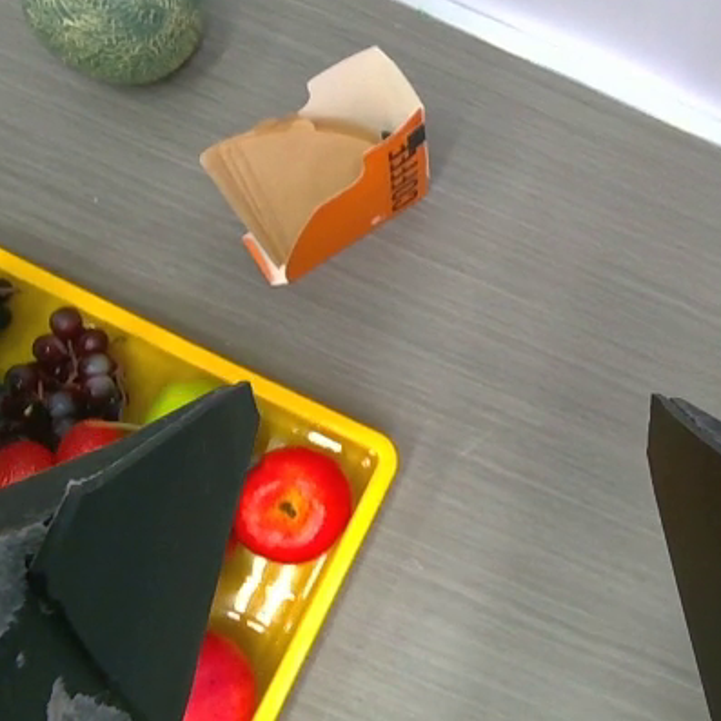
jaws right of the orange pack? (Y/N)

Y

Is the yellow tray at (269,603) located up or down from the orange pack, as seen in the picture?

Down

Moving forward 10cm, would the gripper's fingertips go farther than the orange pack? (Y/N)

N

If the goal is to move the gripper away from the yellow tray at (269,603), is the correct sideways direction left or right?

Right

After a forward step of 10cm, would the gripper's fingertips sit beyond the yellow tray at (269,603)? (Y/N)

Y

